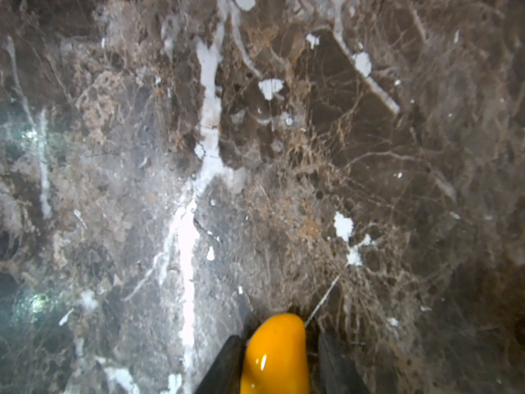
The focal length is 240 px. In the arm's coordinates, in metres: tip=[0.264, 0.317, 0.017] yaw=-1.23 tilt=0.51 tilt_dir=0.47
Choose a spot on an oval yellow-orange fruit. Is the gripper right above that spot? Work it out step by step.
Oval yellow-orange fruit: at (275, 375)
Spot straight below the gripper: (278, 345)
Error right in the picture ≈ 0.000 m
Error up in the picture ≈ -0.004 m
Picture right, in the arm's axes = (cos(yaw), sin(yaw)) = (cos(-1.23), sin(-1.23)) = (0.334, -0.942)
Picture up, in the arm's axes = (-sin(yaw), cos(yaw)) = (0.942, 0.334)
Move = error right × picture right + error up × picture up = 0.000 × (0.334, -0.942) + (-0.004) × (0.942, 0.334) = (-0.004, -0.001) m
Goal = tip + move = (0.264, 0.317) + (-0.004, -0.001) = (0.260, 0.316) m
Distance to move = √((-0.004)² + (-0.001)²) = 0.004 m
Lined up (within 0.02 m)? 0.004 < 0.02, so yes
